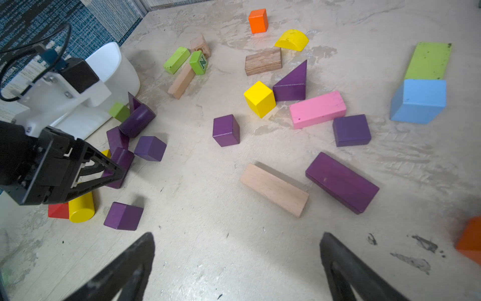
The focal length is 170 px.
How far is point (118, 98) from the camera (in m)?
0.36
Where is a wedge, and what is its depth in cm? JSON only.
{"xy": [291, 83], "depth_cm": 22.0}
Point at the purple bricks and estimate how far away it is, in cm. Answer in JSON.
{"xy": [226, 130], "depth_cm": 22.3}
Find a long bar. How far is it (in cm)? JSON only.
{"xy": [341, 182], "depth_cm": 16.9}
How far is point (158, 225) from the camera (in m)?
0.23
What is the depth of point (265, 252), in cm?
17.8
